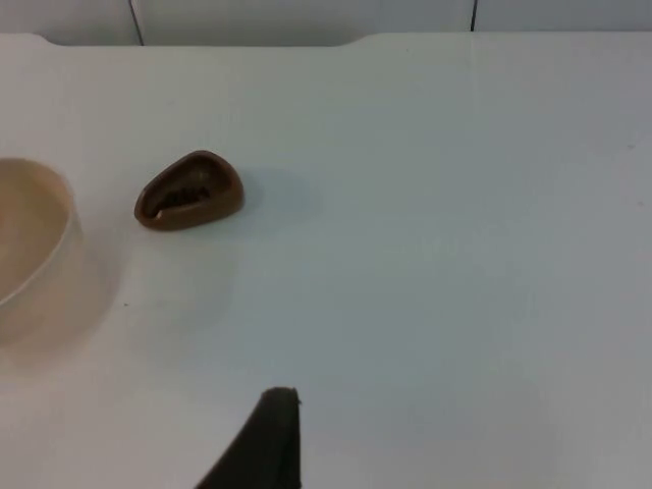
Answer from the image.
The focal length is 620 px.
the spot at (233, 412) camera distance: 42.6 centimeters
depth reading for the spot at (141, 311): 48.7 centimeters
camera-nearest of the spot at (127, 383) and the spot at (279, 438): The spot at (279, 438)
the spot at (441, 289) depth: 48.3 centimeters
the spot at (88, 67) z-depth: 71.8 centimeters
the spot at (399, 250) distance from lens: 51.2 centimeters
